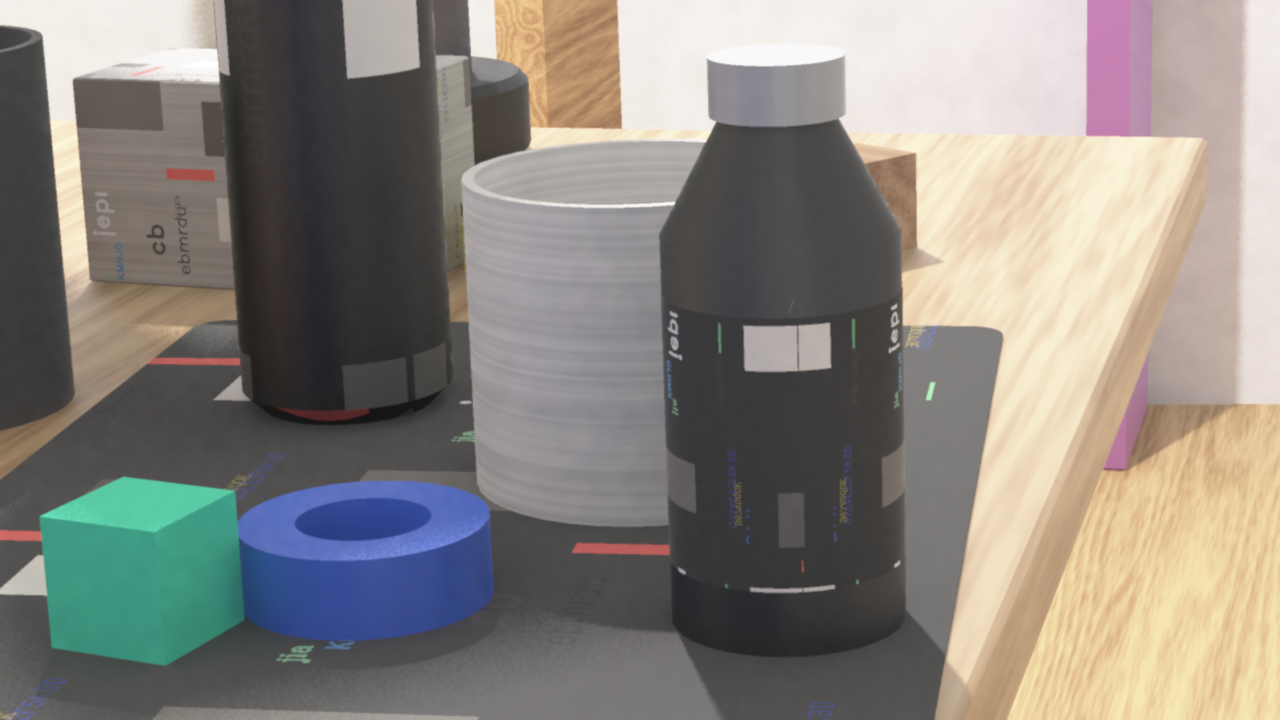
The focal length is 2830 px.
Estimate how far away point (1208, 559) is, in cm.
300.5
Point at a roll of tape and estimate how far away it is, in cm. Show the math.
Location: (367, 576)
Edges: (241, 569), (491, 551)
Span in the image = √((491 - 241)² + (569 - 551)²) = 251 px
True span ≈ 5.7 cm
Depth = focal length × true span / span in the image = 2830 × 5.7 / 251 = 64.3 cm
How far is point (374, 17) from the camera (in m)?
0.776
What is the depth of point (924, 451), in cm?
76.3
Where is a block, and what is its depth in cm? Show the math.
Location: (142, 570)
Edges: (45, 578), (240, 564)
Span in the image = √((240 - 45)² + (578 - 564)²) = 196 px
True span ≈ 4.4 cm
Depth = focal length × true span / span in the image = 2830 × 4.4 / 196 = 63.5 cm
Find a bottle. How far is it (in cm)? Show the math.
Location: (783, 370)
Edges: (777, 44), (787, 656)
Span in the image = √((787 - 777)² + (656 - 44)²) = 612 px
True span ≈ 13.3 cm
Depth = focal length × true span / span in the image = 2830 × 13.3 / 612 = 61.5 cm
